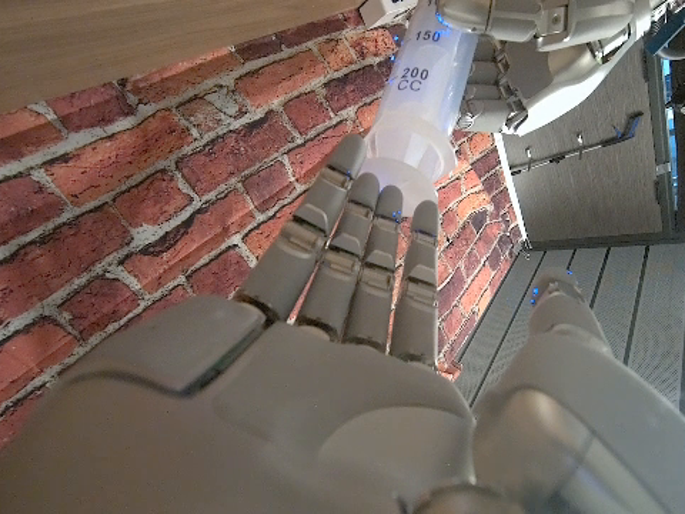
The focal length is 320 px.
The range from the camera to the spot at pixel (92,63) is 44.4 cm.
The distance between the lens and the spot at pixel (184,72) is 56.5 cm.
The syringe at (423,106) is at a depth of 18.4 cm.
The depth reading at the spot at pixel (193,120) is 55.2 cm.
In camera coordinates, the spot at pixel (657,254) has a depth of 155.6 cm.
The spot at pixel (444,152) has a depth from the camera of 17.9 cm.
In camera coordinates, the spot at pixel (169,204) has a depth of 52.7 cm.
